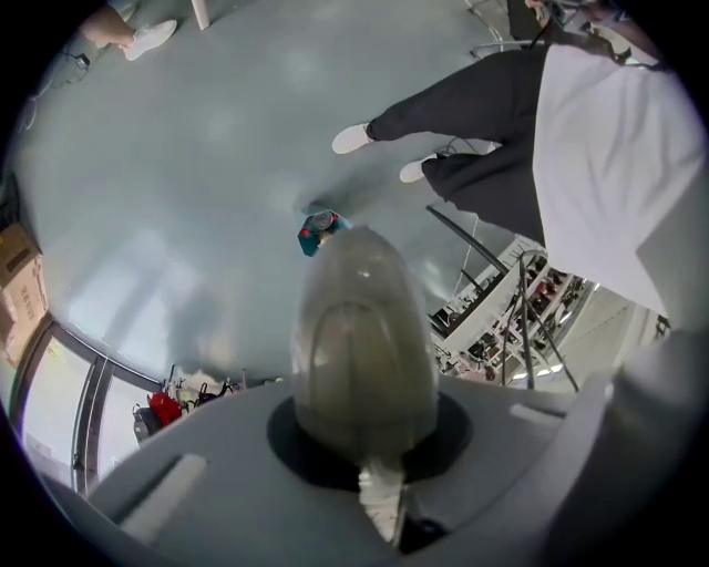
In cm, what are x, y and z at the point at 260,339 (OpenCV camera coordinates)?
(-78.6, 46.4, 121.1)

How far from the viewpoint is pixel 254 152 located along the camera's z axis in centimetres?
55.5

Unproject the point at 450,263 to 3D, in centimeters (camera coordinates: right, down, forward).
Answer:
(99.1, -20.8, 166.3)

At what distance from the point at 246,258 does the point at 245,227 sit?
17.9cm

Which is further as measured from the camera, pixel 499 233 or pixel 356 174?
pixel 499 233

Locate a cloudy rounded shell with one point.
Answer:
(360, 344)

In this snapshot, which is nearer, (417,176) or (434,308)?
(417,176)

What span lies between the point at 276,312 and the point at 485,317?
4.728 feet

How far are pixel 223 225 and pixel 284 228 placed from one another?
1.024 feet

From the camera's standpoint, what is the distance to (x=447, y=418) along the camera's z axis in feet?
0.206

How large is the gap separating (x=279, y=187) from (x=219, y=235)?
388 mm

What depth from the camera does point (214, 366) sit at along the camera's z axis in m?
1.171

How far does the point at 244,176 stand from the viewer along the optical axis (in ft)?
1.961

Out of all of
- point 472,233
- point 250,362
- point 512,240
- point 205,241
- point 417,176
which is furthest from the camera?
point 512,240

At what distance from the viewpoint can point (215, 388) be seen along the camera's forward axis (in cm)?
127.9

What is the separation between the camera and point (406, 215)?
1075 millimetres

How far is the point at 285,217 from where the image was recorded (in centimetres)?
78.9

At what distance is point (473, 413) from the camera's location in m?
0.061
